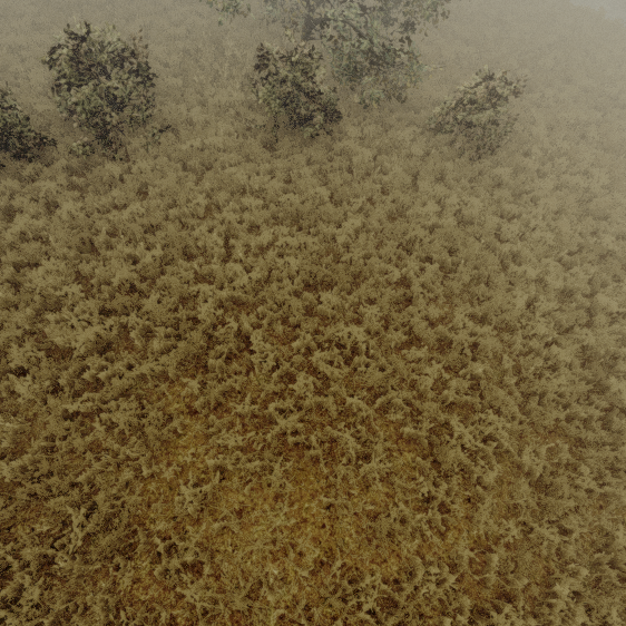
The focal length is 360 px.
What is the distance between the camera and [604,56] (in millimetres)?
16992

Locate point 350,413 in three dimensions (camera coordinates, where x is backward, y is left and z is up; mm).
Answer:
(-7030, -736, -1964)

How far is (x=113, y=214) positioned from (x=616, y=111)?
18316mm

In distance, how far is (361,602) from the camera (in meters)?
5.47

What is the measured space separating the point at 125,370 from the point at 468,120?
1364cm

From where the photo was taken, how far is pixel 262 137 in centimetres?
1140

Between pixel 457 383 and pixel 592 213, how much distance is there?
25.8 feet

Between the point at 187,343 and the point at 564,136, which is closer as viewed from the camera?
the point at 187,343

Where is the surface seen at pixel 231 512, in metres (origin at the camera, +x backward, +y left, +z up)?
(-6.00, 1.35, -3.29)

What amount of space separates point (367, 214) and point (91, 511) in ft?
29.7

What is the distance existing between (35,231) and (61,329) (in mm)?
3149

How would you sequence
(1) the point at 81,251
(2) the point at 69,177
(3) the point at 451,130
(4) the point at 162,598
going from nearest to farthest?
(4) the point at 162,598 → (1) the point at 81,251 → (2) the point at 69,177 → (3) the point at 451,130

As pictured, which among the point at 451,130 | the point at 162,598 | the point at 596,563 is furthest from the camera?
the point at 451,130

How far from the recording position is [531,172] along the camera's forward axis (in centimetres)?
1135

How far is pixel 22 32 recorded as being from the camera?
47.6 feet

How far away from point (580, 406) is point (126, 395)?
361 inches

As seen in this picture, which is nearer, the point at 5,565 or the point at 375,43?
the point at 5,565

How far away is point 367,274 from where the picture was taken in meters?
8.86

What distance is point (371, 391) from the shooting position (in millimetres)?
7307

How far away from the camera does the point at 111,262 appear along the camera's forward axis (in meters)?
8.01

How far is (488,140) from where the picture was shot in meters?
12.1

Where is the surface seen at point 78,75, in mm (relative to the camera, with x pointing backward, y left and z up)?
(-8979, 5932, 6037)

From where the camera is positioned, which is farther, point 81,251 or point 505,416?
point 81,251
